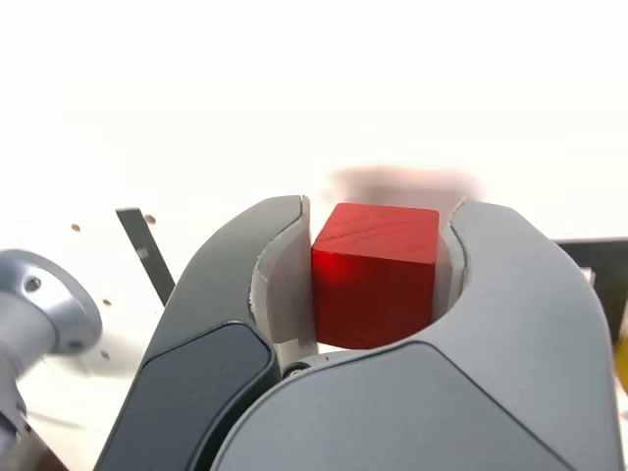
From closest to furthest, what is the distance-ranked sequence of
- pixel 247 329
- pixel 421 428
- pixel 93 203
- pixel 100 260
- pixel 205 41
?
pixel 421 428 < pixel 247 329 < pixel 205 41 < pixel 93 203 < pixel 100 260

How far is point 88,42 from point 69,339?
226 millimetres

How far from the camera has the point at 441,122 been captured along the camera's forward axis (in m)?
0.17

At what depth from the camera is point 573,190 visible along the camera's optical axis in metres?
0.17

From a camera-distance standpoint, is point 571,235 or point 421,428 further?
point 571,235

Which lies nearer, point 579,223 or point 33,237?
point 579,223

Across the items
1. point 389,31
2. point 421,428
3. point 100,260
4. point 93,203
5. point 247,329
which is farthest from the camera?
point 100,260

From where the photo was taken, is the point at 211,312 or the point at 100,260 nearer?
the point at 211,312

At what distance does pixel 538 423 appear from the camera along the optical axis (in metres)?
0.05

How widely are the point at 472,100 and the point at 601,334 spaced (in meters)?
0.13

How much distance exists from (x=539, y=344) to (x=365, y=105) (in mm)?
142

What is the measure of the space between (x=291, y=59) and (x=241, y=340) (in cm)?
14.5

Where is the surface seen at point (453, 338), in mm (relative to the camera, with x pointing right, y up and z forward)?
(23, -17, 62)

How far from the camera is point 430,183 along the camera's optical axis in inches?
7.45

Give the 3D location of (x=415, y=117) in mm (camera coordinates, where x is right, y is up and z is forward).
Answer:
(48, 55, 175)

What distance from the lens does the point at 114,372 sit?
34.9 centimetres

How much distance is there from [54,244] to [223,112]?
0.18 m

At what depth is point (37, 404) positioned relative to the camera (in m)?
0.42

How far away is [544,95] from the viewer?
15.9 cm

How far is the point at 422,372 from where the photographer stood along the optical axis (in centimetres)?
5.8

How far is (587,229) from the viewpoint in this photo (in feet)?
0.60

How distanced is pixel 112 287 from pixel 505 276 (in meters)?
0.29

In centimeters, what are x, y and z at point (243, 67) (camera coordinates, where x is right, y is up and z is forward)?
(-3.2, 8.1, 18.2)
